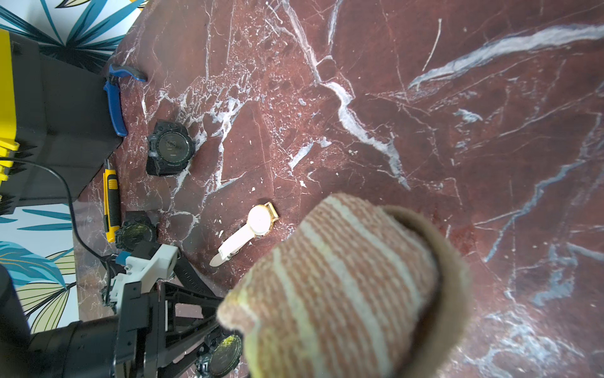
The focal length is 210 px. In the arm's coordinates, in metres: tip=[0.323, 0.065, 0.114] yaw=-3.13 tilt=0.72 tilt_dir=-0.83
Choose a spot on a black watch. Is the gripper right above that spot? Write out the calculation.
Black watch: at (225, 358)
Spot straight below the gripper: (358, 255)
Offset right in the picture ≈ -0.139 m
Offset up in the picture ≈ -0.118 m
Picture right, in the arm's axes = (cos(yaw), sin(yaw)) = (cos(-3.13), sin(-3.13)) = (-1.000, -0.012)
Picture up, in the arm's axes = (-sin(yaw), cos(yaw)) = (0.012, -1.000)
Move = offset right * picture right + offset up * picture up = -0.139 * (-1.000, -0.012) + (-0.118) * (0.012, -1.000) = (0.138, 0.120) m
Target = tip + move = (0.323, 0.065) + (0.138, 0.120) = (0.461, 0.185) m
Length of the move = sqrt(0.138^2 + 0.120^2) = 0.183 m
Lined up (within 0.02 m)? 0.183 >= 0.02, so no
